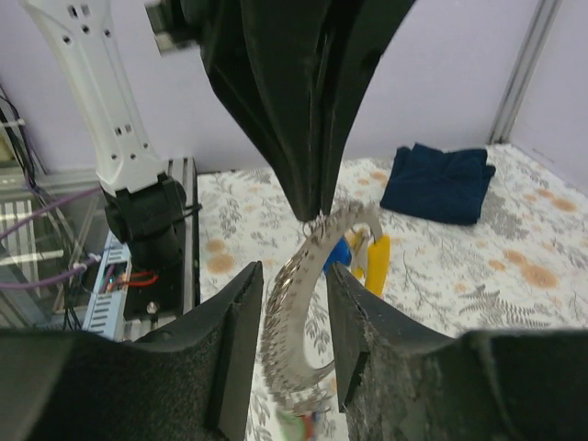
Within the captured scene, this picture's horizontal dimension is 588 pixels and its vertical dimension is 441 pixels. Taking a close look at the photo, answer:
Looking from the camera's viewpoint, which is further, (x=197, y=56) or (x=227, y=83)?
(x=197, y=56)

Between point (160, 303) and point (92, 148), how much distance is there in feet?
1.377

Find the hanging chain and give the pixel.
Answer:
[302, 311]

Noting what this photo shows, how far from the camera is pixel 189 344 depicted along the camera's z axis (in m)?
0.064

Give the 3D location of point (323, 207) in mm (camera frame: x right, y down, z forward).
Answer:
(12, -8, 162)

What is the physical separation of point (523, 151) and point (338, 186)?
1.524 feet

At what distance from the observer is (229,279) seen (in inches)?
19.48

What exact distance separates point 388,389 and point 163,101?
28.60 inches

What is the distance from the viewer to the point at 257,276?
0.130 m

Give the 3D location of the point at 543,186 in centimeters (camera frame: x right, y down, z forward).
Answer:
(47.4, -7.3, 68.5)

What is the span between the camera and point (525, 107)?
2.641ft

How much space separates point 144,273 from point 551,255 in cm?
59.3

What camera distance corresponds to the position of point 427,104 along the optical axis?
2.610 feet

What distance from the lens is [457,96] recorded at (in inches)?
31.41

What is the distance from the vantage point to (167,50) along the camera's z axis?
0.468 feet

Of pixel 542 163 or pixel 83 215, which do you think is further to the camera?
pixel 542 163

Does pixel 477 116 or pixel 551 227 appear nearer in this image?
pixel 551 227

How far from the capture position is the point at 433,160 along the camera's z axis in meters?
0.691
